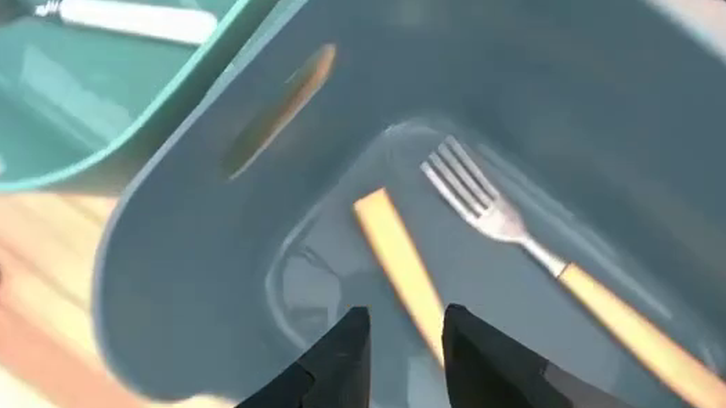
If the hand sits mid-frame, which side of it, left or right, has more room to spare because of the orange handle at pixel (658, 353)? left
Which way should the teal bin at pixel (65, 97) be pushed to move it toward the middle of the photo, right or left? right
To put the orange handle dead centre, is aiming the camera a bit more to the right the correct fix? yes
